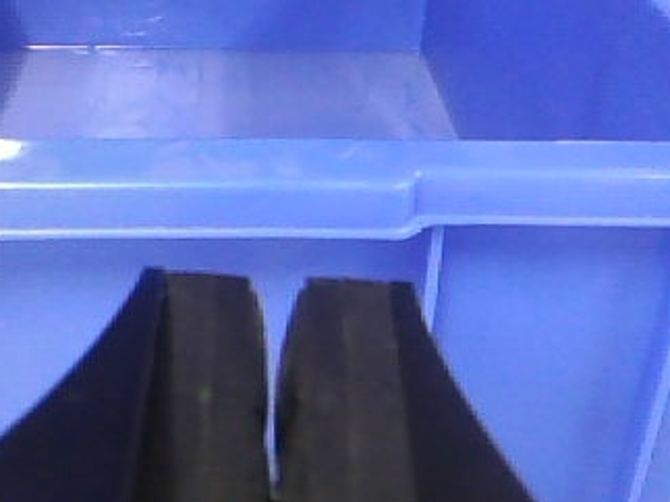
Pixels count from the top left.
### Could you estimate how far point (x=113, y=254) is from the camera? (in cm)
26 cm

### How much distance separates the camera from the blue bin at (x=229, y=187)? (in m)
0.24 m

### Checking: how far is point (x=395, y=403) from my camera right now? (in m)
0.09 m

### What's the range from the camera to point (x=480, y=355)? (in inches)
12 in

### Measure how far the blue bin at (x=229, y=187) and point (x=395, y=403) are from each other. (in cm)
15 cm

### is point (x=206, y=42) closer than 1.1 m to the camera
yes

